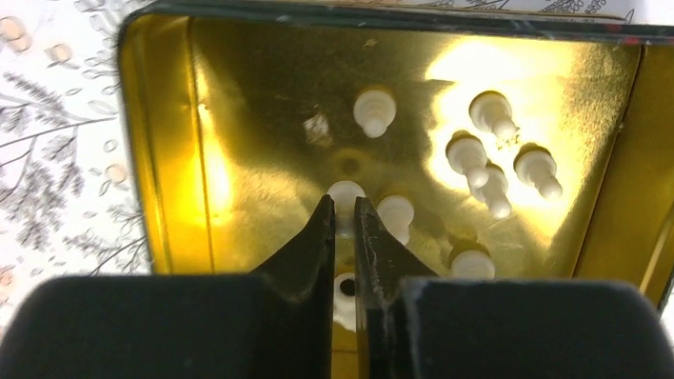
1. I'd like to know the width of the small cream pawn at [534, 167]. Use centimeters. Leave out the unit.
1.3
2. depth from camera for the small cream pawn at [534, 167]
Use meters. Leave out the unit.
0.161
